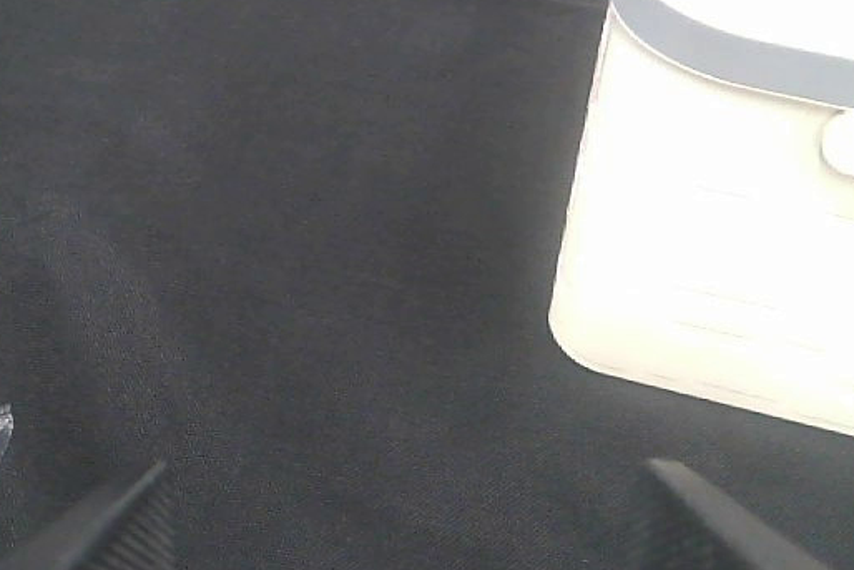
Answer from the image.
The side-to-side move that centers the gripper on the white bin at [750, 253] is 141 millimeters right.
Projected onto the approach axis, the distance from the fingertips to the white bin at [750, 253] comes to 208 millimeters.
